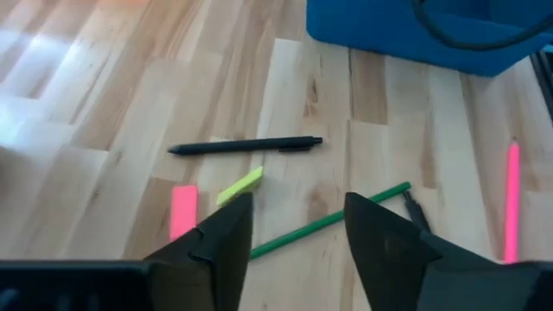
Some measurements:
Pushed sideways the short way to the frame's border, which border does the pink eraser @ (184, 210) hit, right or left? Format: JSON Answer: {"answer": "left"}
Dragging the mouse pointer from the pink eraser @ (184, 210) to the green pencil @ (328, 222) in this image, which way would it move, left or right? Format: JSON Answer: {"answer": "right"}
